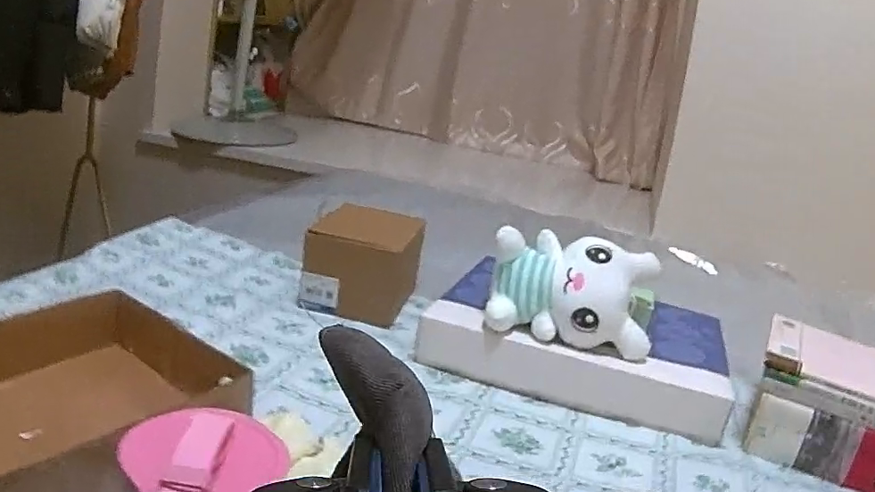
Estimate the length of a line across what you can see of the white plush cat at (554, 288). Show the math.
Real size ≈ 15.1 cm
Opposite edges: (492, 278), (629, 301)
Apparent size = sqrt((629 - 492)^2 + (301 - 278)^2) = 139 px
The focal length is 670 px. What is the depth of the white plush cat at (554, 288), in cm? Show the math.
Distance = focal length * real size / apparent size = 670 * 15.1 / 139 = 72.8 cm
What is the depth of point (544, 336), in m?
0.691
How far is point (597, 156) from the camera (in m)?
2.070
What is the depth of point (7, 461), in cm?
45.8
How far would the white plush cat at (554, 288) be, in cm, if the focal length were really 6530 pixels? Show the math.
Distance = focal length * real size / apparent size = 6530 * 15.1 / 139 = 709.4 cm
